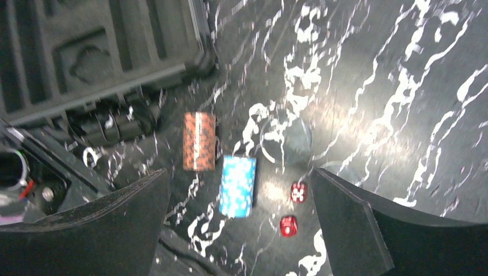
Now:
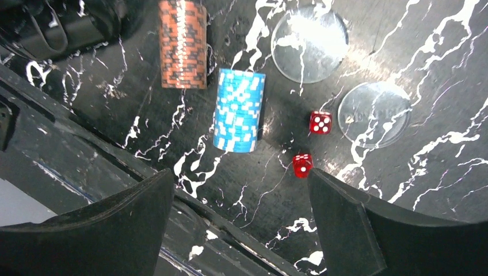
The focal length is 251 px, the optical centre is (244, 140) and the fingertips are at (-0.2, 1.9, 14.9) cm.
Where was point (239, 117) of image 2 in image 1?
[237, 189]
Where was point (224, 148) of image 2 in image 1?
[227, 214]
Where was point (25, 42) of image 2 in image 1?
[89, 136]
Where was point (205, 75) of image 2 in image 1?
[213, 160]
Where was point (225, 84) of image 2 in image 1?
[228, 167]
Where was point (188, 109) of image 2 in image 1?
[201, 184]
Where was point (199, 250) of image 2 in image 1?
out of view
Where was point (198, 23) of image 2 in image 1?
[209, 126]
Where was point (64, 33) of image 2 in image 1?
[117, 131]
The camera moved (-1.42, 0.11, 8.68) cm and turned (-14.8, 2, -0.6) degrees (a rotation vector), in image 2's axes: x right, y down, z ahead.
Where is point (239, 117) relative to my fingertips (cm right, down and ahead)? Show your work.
In image 1: (237, 189)
Lens distortion: small
Without the rotation = (237, 189) rotated by (14.8, -2, 0.6) degrees = (228, 123)
Shift in x = 228 − 239 = -11 px
Pixels from centre = 228 − 244 = -16 px
Depth = (focal length × move right − pixels from centre × move ahead) / shift = (251 × (-1.42) − (-16) × 8.68) / (-11) = (-356.42 − (-138.88)) / (-11) = -217.54 / (-11) = 19.8 cm
Right of the camera = (x − centre x) × depth / focal length = (239 − 244) × 19.8 / 251 = -0.4 cm
Down from the camera = (y − centre y) × depth / focal length = (117 − 140) × 19.8 / 251 = -1.8 cm
From the fingertips = (right, down, depth) − fingertips = (-0.4, -1.8, 19.8) − (-0.2, 1.9, 14.9) = (-0.2, -3.7, 4.9) cm
Between the fingers? no
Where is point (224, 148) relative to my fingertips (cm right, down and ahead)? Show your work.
In image 1: (227, 214)
Lens distortion: small
Without the rotation = (227, 214) rotated by (14.8, -2, 0.6) degrees = (219, 147)
Shift in x = 219 − 224 = -5 px, too small to triangulate
Depth by eye ≈ 21.5 cm
Right of the camera = (x − centre x) × depth / focal length = (224 − 244) × 21.5 / 251 = -1.7 cm
Down from the camera = (y − centre y) × depth / focal length = (148 − 140) × 21.5 / 251 = 0.7 cm
From the fingertips = (right, down, depth) − fingertips = (-1.7, 0.7, 21.5) − (-0.2, 1.9, 14.9) = (-1.5, -1.2, 6.6) cm
Between the fingers? no
